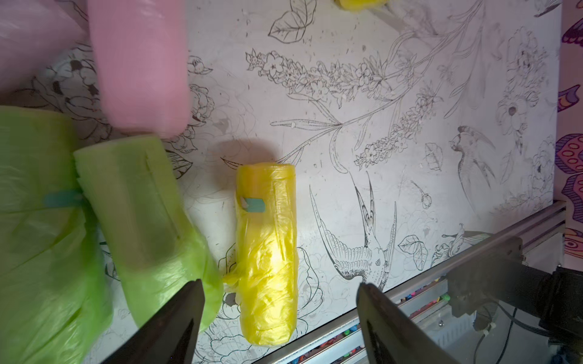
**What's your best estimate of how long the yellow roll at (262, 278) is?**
I'd put the yellow roll at (262, 278) at 137 mm.

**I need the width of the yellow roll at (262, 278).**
It's about 50 mm across.

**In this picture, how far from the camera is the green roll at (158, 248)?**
Roughly 129 mm from the viewpoint.

